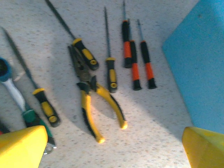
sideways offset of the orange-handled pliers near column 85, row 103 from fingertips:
4.2 centimetres to the left
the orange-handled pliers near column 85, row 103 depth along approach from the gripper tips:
10.2 centimetres
